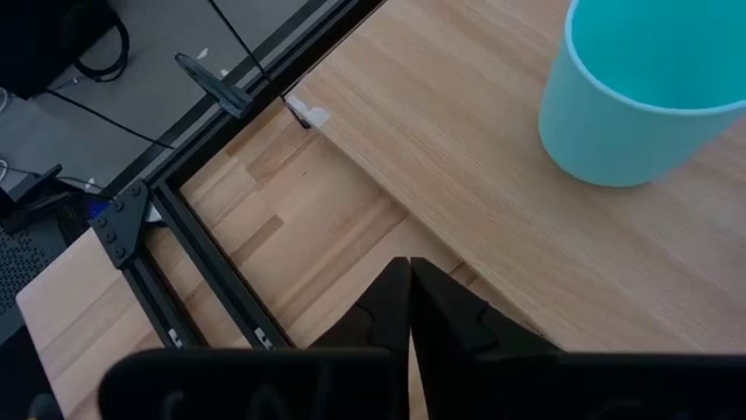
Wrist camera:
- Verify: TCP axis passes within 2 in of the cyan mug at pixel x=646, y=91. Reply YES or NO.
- NO
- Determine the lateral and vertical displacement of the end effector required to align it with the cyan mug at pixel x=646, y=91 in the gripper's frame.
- right 14.8 cm; up 4.8 cm
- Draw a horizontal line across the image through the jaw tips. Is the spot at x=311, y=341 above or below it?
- below
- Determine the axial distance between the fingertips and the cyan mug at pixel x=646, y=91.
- 13.4 cm
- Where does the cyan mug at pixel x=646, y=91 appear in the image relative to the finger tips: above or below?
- above
